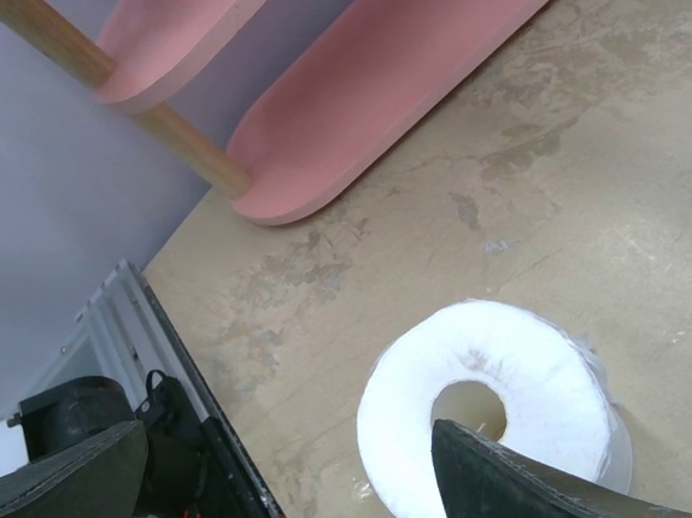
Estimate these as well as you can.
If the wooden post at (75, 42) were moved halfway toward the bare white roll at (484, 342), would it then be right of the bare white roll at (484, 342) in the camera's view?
no

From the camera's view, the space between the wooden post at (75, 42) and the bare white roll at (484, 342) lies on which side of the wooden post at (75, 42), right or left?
right

